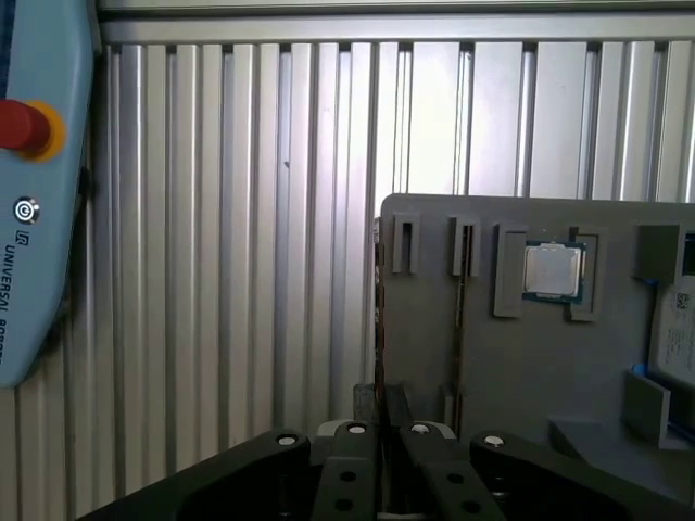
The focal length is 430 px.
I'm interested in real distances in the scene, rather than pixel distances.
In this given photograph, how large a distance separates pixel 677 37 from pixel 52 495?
1.743 feet

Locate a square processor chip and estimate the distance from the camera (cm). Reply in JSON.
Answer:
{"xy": [554, 272], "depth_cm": 26.2}

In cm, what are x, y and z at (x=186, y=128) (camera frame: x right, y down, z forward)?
(-11.0, -9.3, 29.0)

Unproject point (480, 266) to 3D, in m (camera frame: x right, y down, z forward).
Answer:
(0.084, 0.001, 0.273)

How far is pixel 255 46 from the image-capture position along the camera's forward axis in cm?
28.4

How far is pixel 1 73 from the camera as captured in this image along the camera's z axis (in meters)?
0.264

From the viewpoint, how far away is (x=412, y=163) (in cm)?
27.8

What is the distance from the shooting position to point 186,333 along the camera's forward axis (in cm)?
30.0

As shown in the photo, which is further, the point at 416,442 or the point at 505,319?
the point at 505,319

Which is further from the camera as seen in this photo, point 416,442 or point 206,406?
point 206,406

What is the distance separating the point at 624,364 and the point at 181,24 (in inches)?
14.40

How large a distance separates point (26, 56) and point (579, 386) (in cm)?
40.3

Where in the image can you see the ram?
(379, 315)

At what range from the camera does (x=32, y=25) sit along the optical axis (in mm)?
259

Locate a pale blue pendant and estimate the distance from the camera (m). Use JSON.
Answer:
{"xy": [33, 195], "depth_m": 0.265}

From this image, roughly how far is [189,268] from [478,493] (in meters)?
0.258

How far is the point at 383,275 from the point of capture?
278 mm

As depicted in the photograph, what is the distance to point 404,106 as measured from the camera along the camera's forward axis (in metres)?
0.277

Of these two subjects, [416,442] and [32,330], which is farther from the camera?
[32,330]

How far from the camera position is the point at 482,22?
0.270 metres
